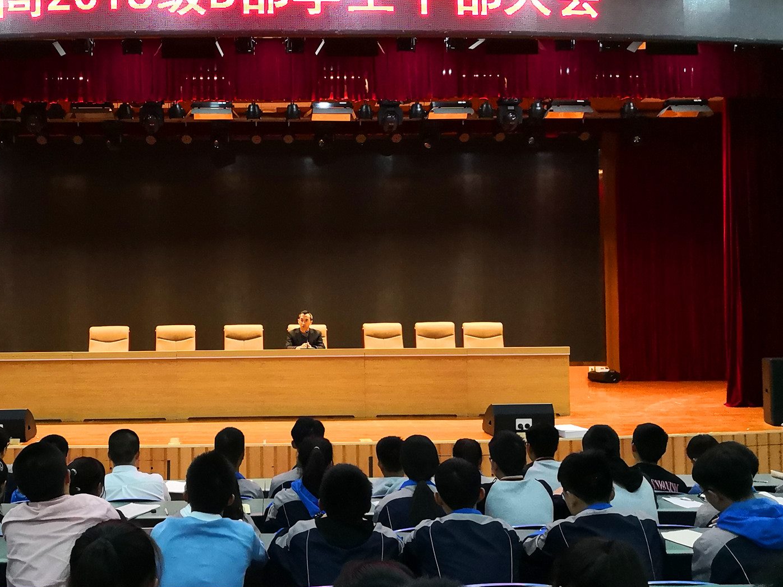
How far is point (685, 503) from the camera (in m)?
4.591
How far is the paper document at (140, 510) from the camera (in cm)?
435.8
